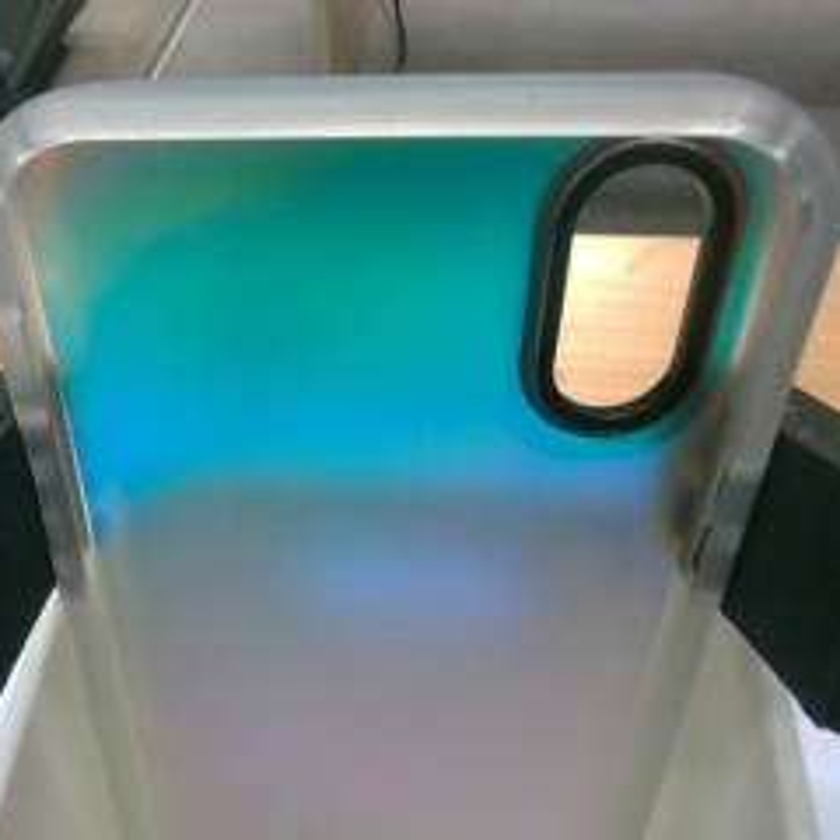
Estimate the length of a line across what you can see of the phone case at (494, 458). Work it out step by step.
Actual span ≈ 7.8 cm
Opposite edges: (33, 458), (764, 458)
Apparent span = 764 − 33 = 731 px
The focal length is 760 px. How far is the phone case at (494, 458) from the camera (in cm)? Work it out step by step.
Distance = focal length × actual span ÷ apparent span = 760 × 7.8 ÷ 731 = 8.1 cm
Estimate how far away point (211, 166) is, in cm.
7.0
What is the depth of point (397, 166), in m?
0.069
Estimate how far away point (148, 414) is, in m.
0.082
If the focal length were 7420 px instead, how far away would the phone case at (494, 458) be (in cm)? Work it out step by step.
Distance = focal length × actual span ÷ apparent span = 7420 × 7.8 ÷ 731 = 79.2 cm
